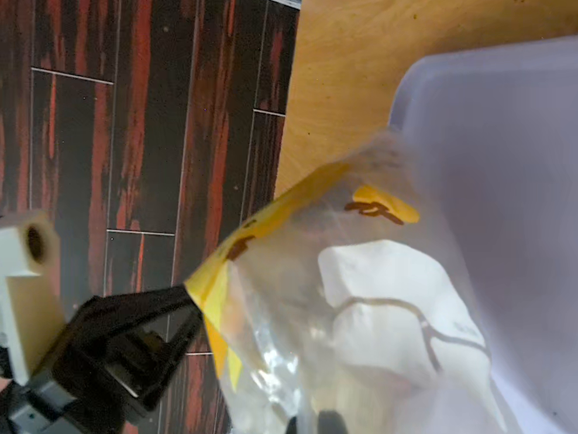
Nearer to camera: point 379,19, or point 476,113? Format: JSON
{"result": "point 476,113"}
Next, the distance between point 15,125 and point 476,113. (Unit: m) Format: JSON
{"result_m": 0.682}
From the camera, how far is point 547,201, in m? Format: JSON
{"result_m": 0.169}
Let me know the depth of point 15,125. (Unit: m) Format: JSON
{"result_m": 0.633}
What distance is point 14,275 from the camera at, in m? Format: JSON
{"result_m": 0.210}
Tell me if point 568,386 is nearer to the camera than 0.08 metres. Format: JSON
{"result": false}
